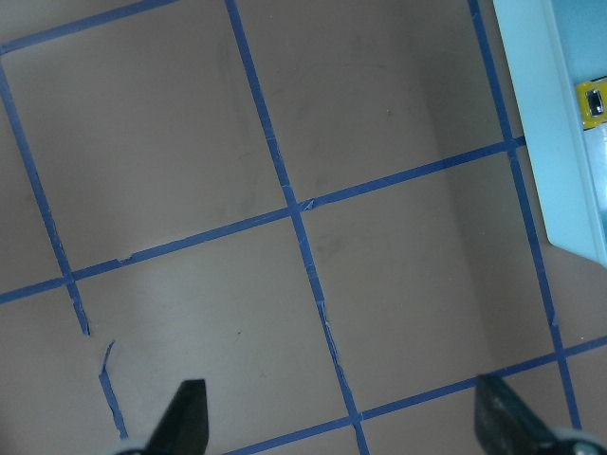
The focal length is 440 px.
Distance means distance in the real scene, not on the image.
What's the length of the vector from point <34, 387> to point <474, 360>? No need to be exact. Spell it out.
Forty-eight centimetres

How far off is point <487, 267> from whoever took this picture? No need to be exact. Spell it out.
Forty-seven centimetres

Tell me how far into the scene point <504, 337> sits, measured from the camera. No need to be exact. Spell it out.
Forty-eight centimetres

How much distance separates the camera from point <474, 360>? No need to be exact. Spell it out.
Forty-eight centimetres

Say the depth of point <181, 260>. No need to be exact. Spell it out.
Forty-six centimetres

